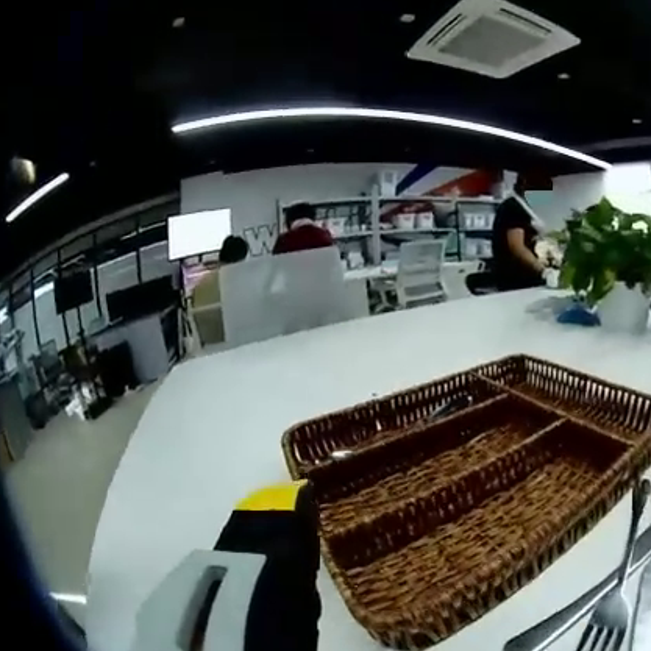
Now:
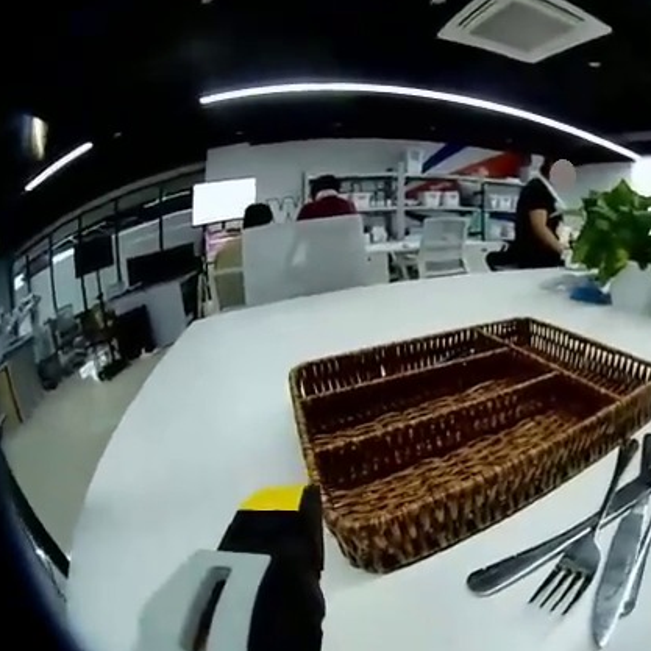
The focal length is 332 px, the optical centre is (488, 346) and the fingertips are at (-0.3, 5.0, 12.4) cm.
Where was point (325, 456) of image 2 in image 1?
[337, 540]
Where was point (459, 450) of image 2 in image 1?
[472, 512]
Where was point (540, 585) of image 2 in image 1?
[577, 645]
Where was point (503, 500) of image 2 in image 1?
[528, 566]
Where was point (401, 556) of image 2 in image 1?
[434, 634]
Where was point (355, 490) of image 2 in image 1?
[370, 566]
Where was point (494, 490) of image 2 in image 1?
[521, 563]
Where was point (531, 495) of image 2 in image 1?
[554, 555]
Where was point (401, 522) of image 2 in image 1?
[435, 611]
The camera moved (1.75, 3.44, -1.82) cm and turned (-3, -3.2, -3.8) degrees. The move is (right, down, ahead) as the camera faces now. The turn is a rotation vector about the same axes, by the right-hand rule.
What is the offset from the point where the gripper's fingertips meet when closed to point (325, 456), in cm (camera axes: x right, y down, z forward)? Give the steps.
In image 1: (337, 540)
Lens distortion: too large to triangulate
Depth by eye: about 20.8 cm
Right of the camera: about -11.7 cm
Down from the camera: about 7.9 cm
From the fingertips = (right, down, depth) - fingertips = (-11.7, 7.9, 20.8) - (-0.3, 5.0, 12.4) = (-11.4, 2.9, 8.4) cm
Would the fingertips close on that exact spot? no
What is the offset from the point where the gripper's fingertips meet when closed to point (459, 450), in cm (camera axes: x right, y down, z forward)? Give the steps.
In image 1: (472, 512)
Lens distortion: too large to triangulate
Depth by eye: about 27.9 cm
Right of the camera: about -2.5 cm
Down from the camera: about 9.1 cm
From the fingertips = (right, down, depth) - fingertips = (-2.5, 9.1, 27.9) - (-0.3, 5.0, 12.4) = (-2.2, 4.1, 15.5) cm
Would the fingertips close on that exact spot? no
